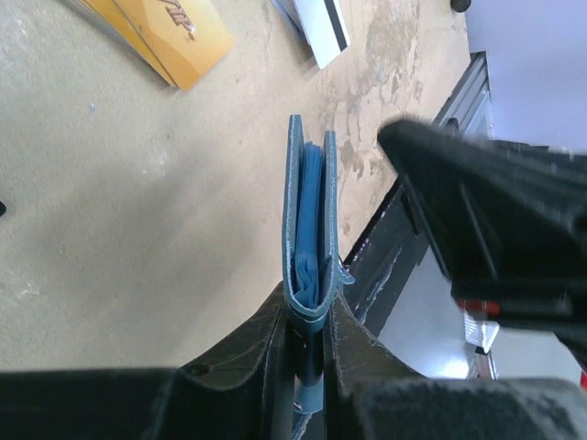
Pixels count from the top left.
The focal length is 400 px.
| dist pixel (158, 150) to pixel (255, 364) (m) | 0.193 |
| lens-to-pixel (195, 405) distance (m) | 0.038 |
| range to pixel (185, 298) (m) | 0.263 |
